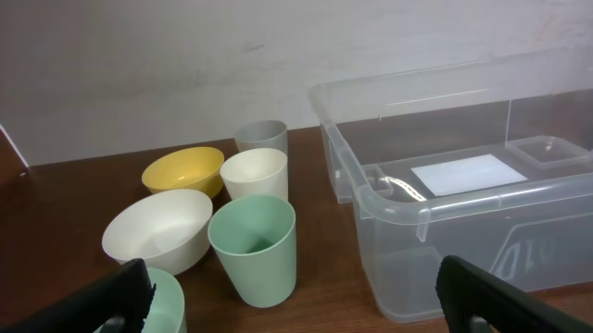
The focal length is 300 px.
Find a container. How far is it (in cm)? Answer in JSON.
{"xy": [480, 121], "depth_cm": 43.7}
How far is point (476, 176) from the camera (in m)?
0.396
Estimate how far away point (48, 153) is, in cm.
61.2
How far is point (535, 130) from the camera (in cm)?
45.0
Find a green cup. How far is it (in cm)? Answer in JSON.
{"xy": [252, 234], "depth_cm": 29.7}
